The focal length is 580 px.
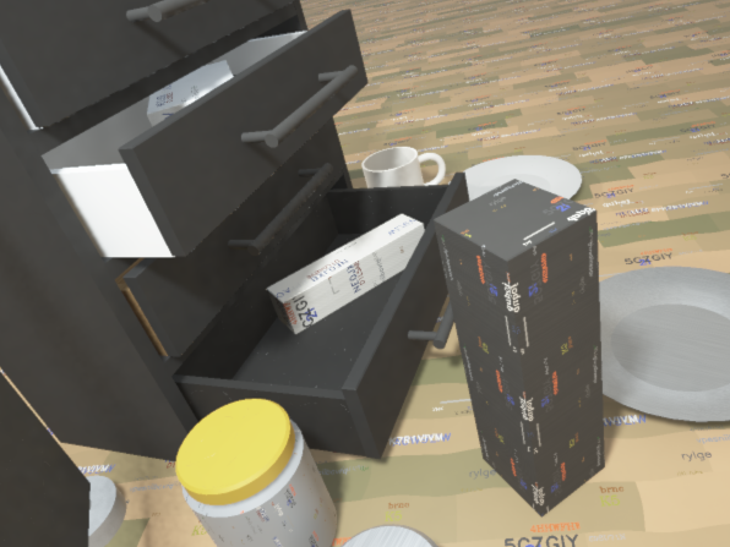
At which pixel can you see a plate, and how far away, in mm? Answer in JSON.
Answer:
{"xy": [701, 344], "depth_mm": 485}

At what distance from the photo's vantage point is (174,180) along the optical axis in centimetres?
38.7

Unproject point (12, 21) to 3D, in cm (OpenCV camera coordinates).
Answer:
(-20.2, -14.5, 34.9)

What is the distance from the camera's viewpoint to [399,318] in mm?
493

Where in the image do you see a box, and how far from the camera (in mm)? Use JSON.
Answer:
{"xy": [529, 334], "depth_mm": 316}

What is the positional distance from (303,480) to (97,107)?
29.1 centimetres

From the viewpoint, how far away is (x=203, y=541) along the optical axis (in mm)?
461

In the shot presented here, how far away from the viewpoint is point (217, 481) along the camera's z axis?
0.361 metres

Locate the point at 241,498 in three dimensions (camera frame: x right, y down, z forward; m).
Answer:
(-0.074, 0.136, 0.360)

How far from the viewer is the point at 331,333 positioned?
60.8 cm

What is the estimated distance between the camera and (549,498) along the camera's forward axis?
396 mm

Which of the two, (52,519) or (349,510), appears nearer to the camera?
(52,519)

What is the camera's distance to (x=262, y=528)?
14.67 inches

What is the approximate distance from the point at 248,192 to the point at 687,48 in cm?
105.6

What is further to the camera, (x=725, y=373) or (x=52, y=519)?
(x=725, y=373)

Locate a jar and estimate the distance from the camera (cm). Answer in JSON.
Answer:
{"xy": [256, 485], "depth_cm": 36.0}

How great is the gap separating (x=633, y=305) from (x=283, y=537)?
0.377 m

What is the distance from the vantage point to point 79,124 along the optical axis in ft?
1.320

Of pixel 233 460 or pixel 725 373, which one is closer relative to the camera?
pixel 233 460

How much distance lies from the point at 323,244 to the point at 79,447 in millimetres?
344
